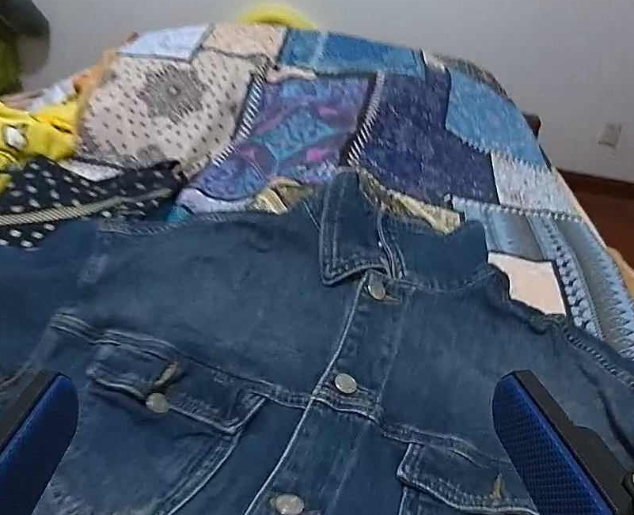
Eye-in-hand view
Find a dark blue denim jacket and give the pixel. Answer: (298, 414)
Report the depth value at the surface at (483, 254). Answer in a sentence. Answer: From the lens, the surface at (483, 254) is about 43.7 cm away.
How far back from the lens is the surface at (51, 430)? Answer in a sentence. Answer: The surface at (51, 430) has a depth from the camera of 8.8 cm.
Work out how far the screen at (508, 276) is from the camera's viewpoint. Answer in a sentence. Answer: I don't see the screen anywhere in the frame.
